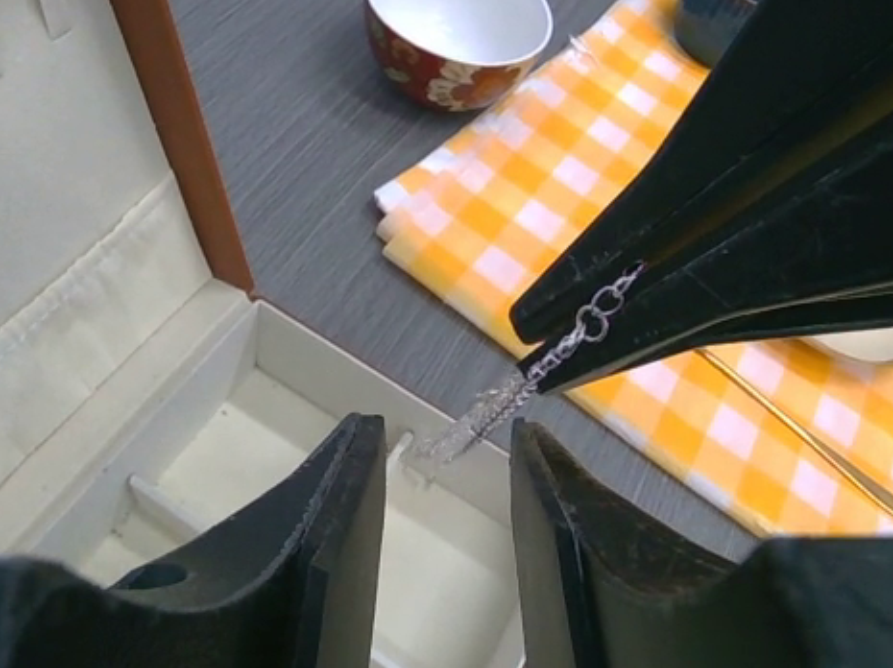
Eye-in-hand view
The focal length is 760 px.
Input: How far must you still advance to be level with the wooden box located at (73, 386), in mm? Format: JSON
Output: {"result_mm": 79}
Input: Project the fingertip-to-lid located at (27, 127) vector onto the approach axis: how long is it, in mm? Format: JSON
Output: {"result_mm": 103}
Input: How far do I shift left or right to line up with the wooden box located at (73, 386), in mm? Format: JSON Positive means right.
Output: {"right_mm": -135}
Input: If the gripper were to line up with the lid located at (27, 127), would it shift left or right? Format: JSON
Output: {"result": "left"}
